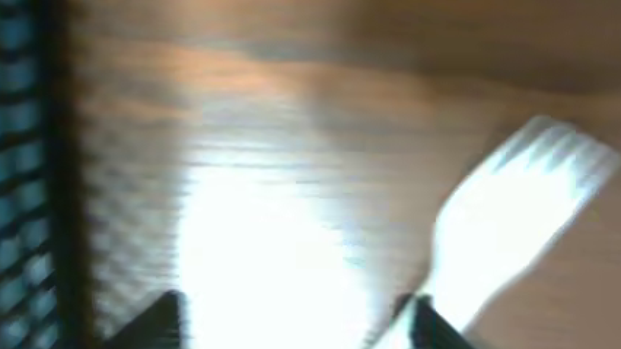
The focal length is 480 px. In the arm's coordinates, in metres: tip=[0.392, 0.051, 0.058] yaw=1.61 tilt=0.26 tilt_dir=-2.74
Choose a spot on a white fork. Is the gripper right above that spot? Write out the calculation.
White fork: pixel (510, 193)
Where the gripper would land: (311, 223)
Gap right in the image ≈ 0.064 m
Gap up in the image ≈ 0.013 m
Image right, in the arm's axes = (cos(yaw), sin(yaw)) = (cos(1.61), sin(1.61)) = (-0.039, 0.999)
Image up, in the arm's axes = (-sin(yaw), cos(yaw)) = (-0.999, -0.039)
Move = gap right × image right + gap up × image up = 0.064 × (-0.039, 0.999) + 0.013 × (-0.999, -0.039) = (-0.015, 0.063) m
New position = tip + move = (0.392, 0.051) + (-0.015, 0.063) = (0.377, 0.114) m
Length of the move = √((-0.015)² + 0.063²) = 0.065 m
Lined up (within 0.02 m)? 0.065 ≥ 0.02, so no
